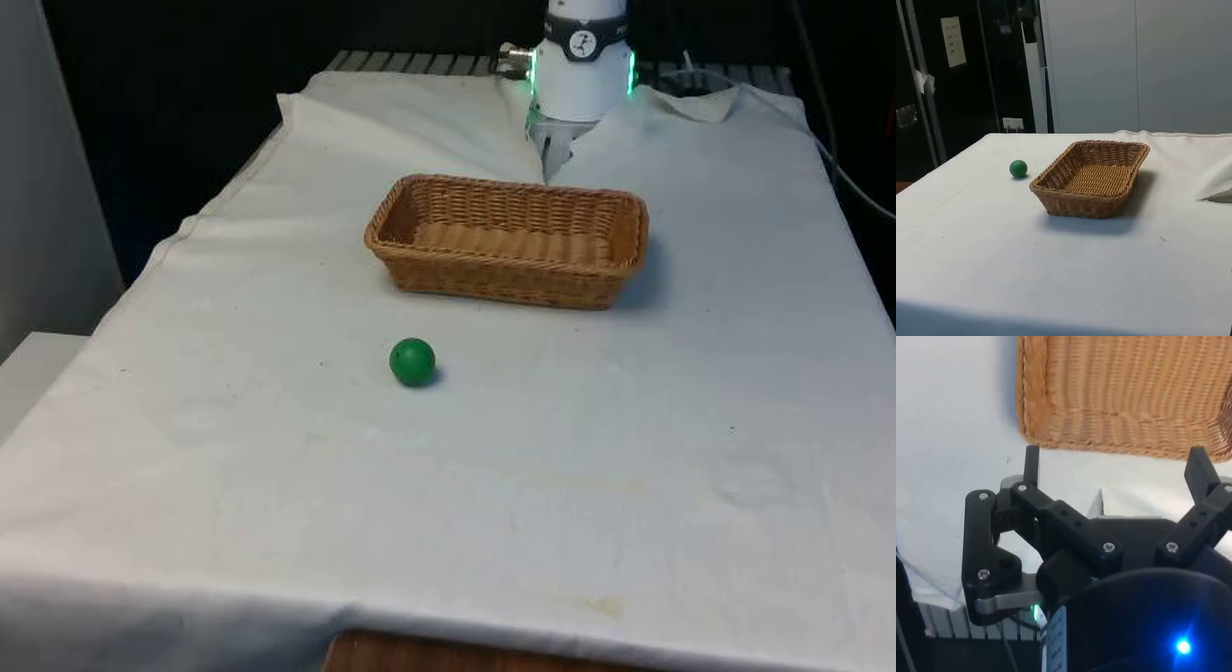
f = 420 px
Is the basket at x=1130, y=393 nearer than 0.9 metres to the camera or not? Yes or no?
Yes.
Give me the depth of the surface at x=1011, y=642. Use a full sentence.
The surface at x=1011, y=642 lies at roughly 1.060 metres from the camera.
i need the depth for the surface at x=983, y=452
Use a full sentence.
From where the picture was taken, the surface at x=983, y=452 is about 0.651 metres away.
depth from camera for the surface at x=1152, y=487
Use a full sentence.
Along the camera's viewing axis, the surface at x=1152, y=487 is 0.687 metres out.
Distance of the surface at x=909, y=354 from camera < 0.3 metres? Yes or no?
No.
